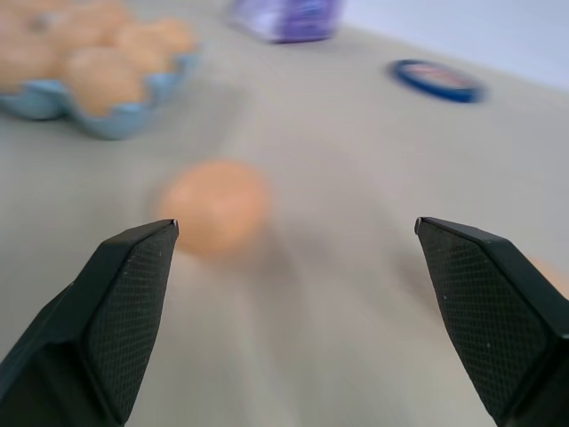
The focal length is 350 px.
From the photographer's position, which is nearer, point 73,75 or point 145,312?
point 145,312

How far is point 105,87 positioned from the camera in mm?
199

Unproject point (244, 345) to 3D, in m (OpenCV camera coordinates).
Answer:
(-0.013, 0.049, 0.130)

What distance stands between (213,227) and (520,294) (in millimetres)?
111

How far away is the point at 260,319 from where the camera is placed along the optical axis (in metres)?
0.140

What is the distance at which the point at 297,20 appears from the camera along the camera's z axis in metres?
0.456

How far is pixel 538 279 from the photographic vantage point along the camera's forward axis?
0.065 meters

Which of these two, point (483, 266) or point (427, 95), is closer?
point (483, 266)

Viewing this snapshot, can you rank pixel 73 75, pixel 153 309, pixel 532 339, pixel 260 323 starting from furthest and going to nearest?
pixel 73 75
pixel 260 323
pixel 153 309
pixel 532 339

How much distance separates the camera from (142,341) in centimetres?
7.4

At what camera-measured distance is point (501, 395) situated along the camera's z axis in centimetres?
6.5

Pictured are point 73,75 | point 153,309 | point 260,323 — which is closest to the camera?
point 153,309

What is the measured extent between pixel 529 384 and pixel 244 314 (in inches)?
3.94

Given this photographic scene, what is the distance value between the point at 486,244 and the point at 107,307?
0.250ft

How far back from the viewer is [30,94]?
0.656ft

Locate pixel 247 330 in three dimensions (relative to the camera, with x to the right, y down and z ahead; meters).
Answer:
(-0.012, 0.046, 0.136)

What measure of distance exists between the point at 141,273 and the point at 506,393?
0.076 metres

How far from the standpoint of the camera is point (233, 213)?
0.486 feet

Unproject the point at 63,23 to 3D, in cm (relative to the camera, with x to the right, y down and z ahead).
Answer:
(-14.3, -12.6, 23.1)

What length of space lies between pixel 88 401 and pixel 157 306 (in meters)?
0.028

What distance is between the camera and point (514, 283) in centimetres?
6.4

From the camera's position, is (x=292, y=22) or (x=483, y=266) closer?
(x=483, y=266)

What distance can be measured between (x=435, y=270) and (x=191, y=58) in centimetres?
25.2
